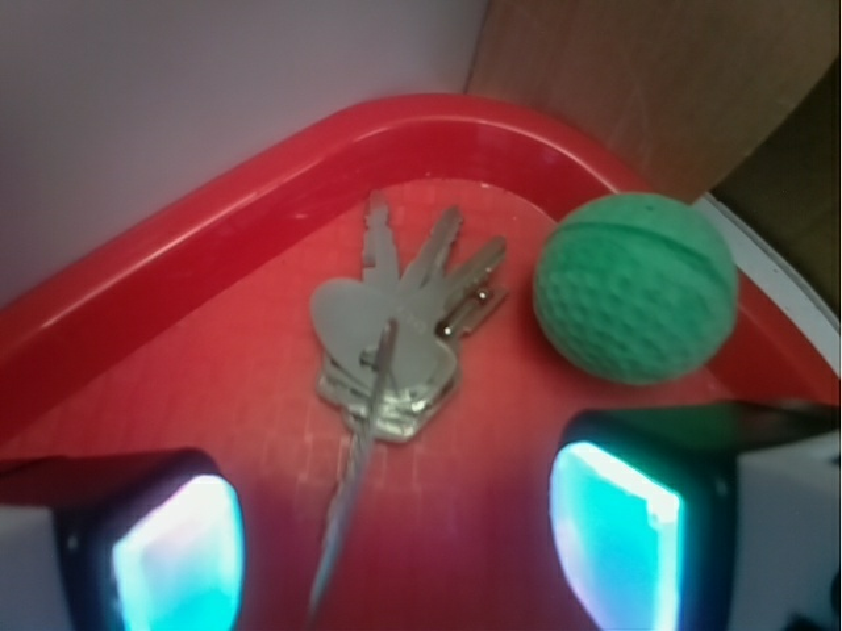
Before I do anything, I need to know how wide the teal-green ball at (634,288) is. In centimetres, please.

3.8 centimetres

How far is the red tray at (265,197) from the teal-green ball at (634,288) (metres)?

0.082 metres

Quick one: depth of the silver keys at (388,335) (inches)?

4.0 inches

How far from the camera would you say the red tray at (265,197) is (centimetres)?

10.2 centimetres

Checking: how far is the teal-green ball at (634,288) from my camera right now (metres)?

0.076 metres

